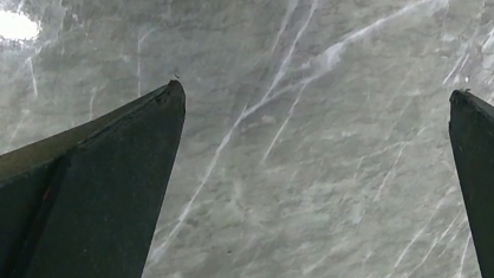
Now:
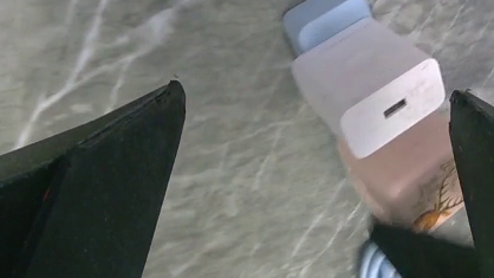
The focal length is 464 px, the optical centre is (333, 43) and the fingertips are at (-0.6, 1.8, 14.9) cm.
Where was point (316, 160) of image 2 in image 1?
[424, 178]
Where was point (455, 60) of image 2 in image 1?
out of view
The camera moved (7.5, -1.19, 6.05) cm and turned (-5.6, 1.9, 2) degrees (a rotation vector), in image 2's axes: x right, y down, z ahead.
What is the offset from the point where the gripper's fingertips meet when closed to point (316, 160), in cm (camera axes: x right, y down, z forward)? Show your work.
In image 1: (424, 178)
Lens distortion: small
Without the rotation = (424, 178) rotated by (5.6, -1.9, -2) degrees = (410, 127)
Shift in x = 410 - 316 = 94 px
Pixels from centre = 410 - 333 = 77 px
Depth = (focal length × move right - pixels from centre × move ahead) / shift = (464 × 7.5 - 77 × 6.05) / 94 = (3480 - 465.85) / 94 = 3014.15 / 94 = 32.1 cm
Right of the camera = (x - centre x) × depth / focal length = (316 - 333) × 32.1 / 464 = -1.2 cm
Down from the camera = (y - centre y) × depth / focal length = (160 - 43) × 32.1 / 464 = 8.1 cm
From the fingertips = (right, down, depth) - fingertips = (-1.2, 8.1, 32.1) - (-0.6, 1.8, 14.9) = (-0.6, 6.3, 17.2) cm
Would closing now pinch that exact spot? no
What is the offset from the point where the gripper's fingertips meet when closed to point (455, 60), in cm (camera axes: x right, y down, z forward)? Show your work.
In image 1: out of view, so can't triangulate
Depth by eye ≈ 34.9 cm
Right of the camera = (x - centre x) × depth / focal length = (455 - 333) × 34.9 / 464 = 9.2 cm
Down from the camera = (y - centre y) × depth / focal length = (60 - 43) × 34.9 / 464 = 1.3 cm
From the fingertips = (right, down, depth) - fingertips = (9.2, 1.3, 34.9) - (-0.6, 1.8, 14.9) = (9.8, -0.5, 20.0) cm
Would closing now pinch that exact spot? no
